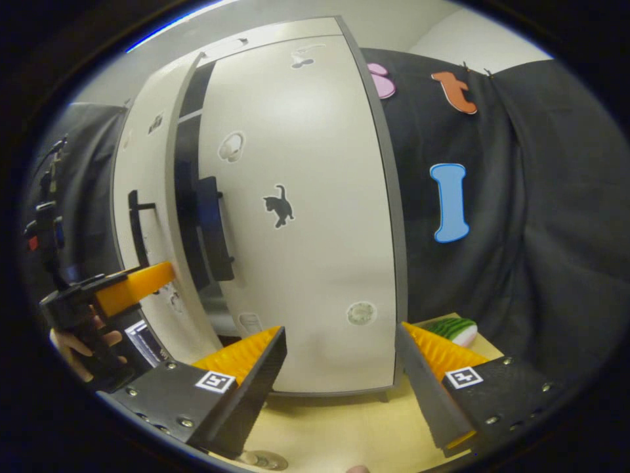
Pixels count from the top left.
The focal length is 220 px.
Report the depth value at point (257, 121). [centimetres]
23.8 cm
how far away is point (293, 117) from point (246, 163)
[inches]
3.6 in
